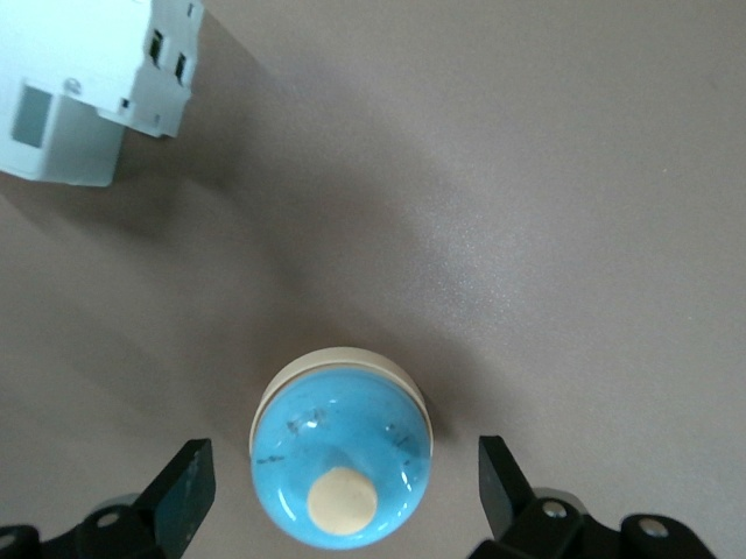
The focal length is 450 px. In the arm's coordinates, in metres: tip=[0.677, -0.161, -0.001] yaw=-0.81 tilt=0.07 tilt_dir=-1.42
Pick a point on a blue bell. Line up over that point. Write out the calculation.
Blue bell: at (343, 464)
Where the gripper would land: (345, 445)
Gap right in the image: about 0.000 m
Gap up in the image: about 0.014 m (measured in the arm's xy plane; from this camera angle, the point appears below the landing spot)
Image right, in the arm's axes = (cos(yaw), sin(yaw)) = (cos(-0.81), sin(-0.81)) = (0.689, -0.724)
Image up, in the arm's axes = (-sin(yaw), cos(yaw)) = (0.724, 0.689)
Move = gap right * image right + gap up * image up = 0.000 * (0.689, -0.724) + 0.014 * (0.724, 0.689) = (0.010, 0.010) m
Target = tip + move = (0.677, -0.161) + (0.010, 0.010) = (0.687, -0.151) m
Length of the move = sqrt(0.010^2 + 0.010^2) = 0.014 m
Lined up before moving (within 0.02 m)? 0.014 < 0.02, so yes
